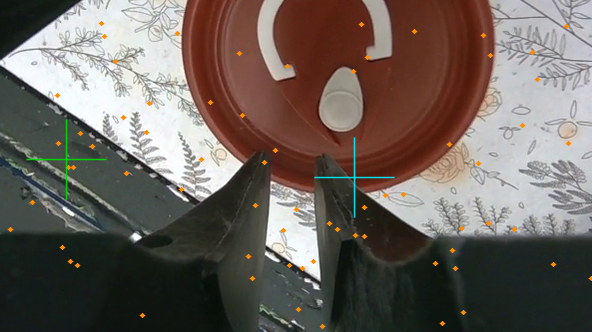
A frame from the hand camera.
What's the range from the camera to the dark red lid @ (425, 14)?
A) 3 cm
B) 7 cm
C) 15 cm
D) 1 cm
C

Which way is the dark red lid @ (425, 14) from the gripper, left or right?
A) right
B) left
A

